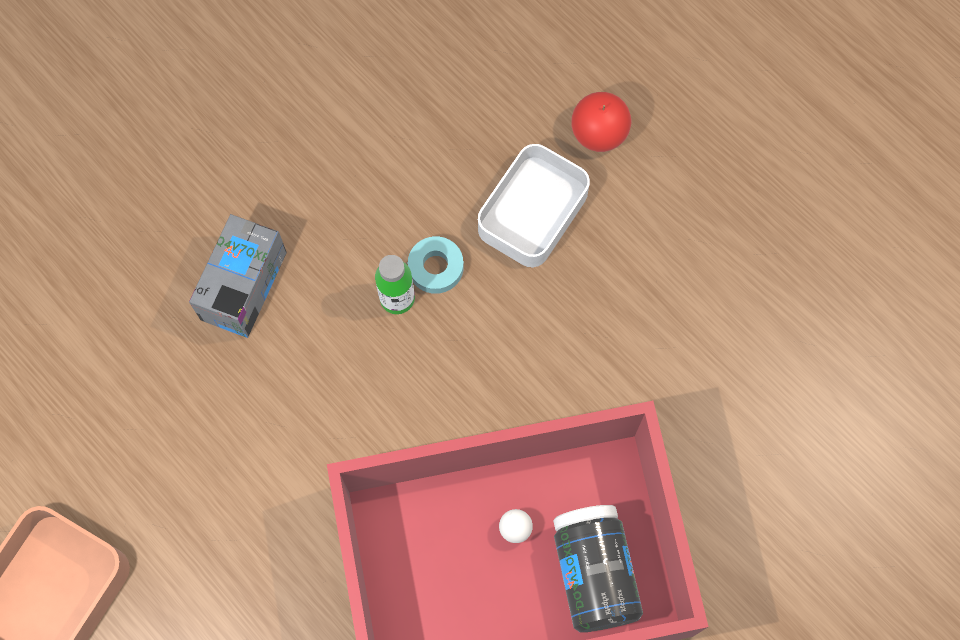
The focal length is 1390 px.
What's the distance to the ball at [515, 526] from the camera position? Answer in a sentence. -> It's roughly 5.4 feet from the lens.
Tell me the distance between the ball at [515, 526] and the point at [921, 274]. Tell me briefly. -> Estimated: 2.0 feet.
Straight-line distance, the jar at [596, 569] to the tray at [533, 205]? Answer in a sentence. -> My estimate is 1.6 feet.
